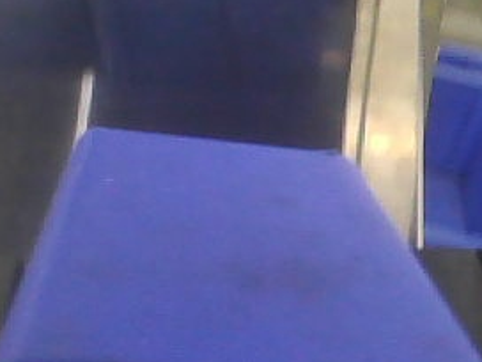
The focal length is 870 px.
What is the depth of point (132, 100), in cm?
51.8
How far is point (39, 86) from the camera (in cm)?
53.2
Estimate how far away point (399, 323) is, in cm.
7.9
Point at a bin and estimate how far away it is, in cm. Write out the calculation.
Pixel: (231, 350)
Endpoints: (4, 329), (459, 329)
Size in the image = 459 - 4 = 455 px
Actual size: about 4.0 cm
Distance = focal length * actual size / size in the image = 870 * 4.0 / 455 = 7.6 cm
